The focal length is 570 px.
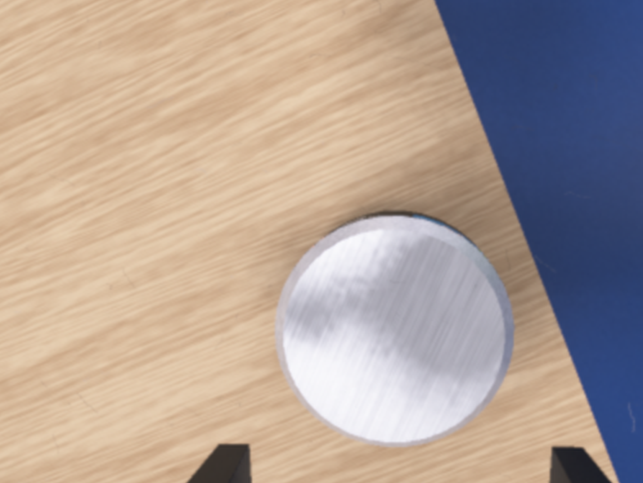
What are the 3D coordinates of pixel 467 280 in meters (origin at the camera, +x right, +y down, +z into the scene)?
(0.050, 0.013, 0.187)

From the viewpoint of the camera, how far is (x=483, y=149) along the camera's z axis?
0.703 ft

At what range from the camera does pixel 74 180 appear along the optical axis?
0.794 feet

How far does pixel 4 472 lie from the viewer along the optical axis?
0.266m

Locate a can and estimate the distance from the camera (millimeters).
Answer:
(395,329), 193 millimeters

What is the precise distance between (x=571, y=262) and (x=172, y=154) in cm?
16.3

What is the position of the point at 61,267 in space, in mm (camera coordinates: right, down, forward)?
(-105, 12, 248)

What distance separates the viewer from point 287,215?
23.0cm

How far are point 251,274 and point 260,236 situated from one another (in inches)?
0.63

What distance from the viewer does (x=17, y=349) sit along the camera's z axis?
256 mm

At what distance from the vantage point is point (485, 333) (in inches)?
7.41

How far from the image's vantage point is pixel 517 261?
21.7cm

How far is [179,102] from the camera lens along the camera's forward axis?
0.758 ft
